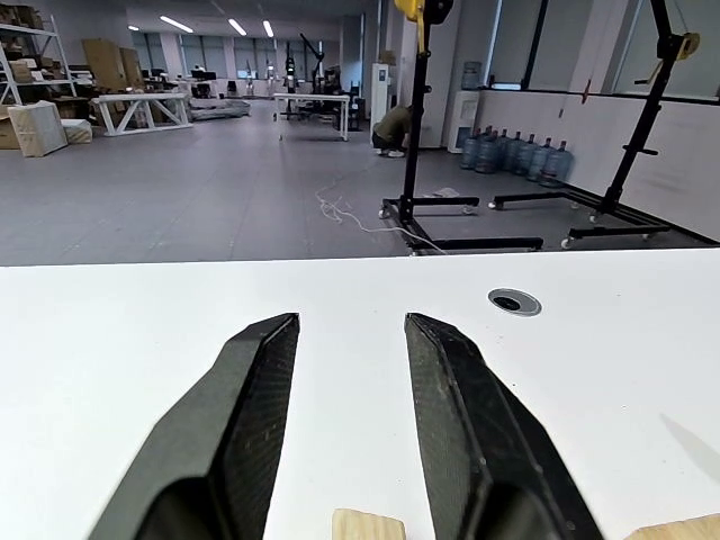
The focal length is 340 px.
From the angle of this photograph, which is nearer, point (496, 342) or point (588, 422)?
point (588, 422)

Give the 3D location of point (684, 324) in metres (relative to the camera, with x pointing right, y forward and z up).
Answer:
(0.362, 0.378, -0.033)

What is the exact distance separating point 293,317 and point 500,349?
0.287m

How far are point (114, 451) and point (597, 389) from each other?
1.222 ft

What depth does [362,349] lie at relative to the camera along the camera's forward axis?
0.323 m

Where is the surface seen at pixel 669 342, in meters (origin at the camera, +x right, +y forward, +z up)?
(0.318, 0.349, -0.049)

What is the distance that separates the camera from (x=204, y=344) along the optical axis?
32.1 cm

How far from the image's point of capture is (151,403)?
26.3 cm

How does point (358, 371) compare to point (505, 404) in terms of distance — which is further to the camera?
point (358, 371)

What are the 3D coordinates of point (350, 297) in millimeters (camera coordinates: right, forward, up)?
(-11, 397, -4)

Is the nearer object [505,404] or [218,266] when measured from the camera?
[505,404]

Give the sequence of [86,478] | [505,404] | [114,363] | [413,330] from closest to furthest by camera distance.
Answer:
[505,404] < [413,330] < [86,478] < [114,363]

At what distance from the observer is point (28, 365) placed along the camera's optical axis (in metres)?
0.290

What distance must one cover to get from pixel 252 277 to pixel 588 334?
1.267 ft

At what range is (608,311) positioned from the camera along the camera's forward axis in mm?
395

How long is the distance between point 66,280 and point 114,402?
0.236 meters

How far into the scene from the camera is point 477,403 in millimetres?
61

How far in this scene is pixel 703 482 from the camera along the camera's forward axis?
8.74 inches

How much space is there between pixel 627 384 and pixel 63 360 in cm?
49.1

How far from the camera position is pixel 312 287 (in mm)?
414

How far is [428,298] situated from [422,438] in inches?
12.90

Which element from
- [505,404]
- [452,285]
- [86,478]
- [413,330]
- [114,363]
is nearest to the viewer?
[505,404]

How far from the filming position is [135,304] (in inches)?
14.58
